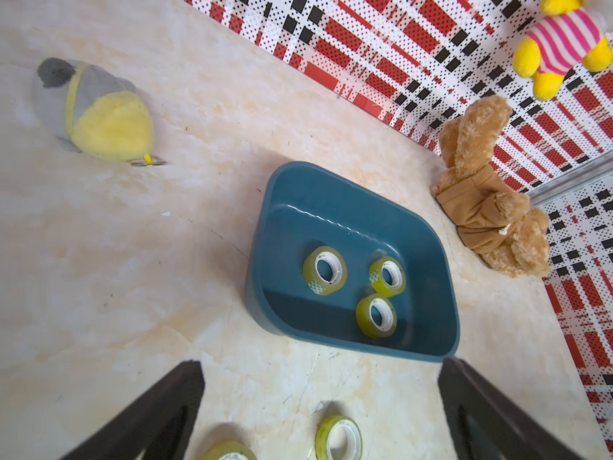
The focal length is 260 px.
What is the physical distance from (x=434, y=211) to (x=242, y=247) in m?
0.38

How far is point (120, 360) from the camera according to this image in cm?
19.3

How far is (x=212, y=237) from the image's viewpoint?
259mm

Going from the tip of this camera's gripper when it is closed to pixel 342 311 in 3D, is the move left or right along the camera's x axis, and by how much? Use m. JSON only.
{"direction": "right", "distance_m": 0.037}

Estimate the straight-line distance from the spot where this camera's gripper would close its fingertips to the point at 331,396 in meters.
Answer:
0.19

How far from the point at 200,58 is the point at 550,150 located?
78.5 cm

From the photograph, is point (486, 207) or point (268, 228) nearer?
point (268, 228)

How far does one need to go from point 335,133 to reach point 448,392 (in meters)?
0.40

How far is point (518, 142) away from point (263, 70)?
1.990ft

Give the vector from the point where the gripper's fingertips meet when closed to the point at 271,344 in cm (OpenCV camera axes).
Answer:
(-3.8, 5.1, 15.1)

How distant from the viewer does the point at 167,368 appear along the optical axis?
0.667 ft

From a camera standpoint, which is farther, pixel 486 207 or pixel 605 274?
pixel 605 274

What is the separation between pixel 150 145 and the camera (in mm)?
232

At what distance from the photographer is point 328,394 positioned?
0.831ft

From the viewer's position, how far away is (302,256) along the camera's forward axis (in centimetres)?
29.6

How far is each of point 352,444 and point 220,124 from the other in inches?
13.69

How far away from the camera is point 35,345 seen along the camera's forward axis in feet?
0.58

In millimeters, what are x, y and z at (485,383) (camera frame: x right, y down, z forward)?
(55, 44, 76)

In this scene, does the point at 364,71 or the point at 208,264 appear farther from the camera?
the point at 364,71

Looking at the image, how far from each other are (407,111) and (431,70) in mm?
90

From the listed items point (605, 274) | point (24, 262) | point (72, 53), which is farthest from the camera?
point (605, 274)

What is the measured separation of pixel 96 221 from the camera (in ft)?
0.72

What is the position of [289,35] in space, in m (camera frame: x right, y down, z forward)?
(-0.029, -0.318, 0.449)

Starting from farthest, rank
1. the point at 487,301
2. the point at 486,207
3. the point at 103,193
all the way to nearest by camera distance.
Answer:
the point at 487,301, the point at 486,207, the point at 103,193

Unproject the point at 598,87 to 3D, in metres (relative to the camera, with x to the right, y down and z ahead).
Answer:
(0.571, -0.261, 0.469)

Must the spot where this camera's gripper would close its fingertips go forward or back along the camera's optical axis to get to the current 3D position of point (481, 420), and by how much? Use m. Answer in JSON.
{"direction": "back", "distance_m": 0.025}

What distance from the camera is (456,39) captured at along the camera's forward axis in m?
0.43
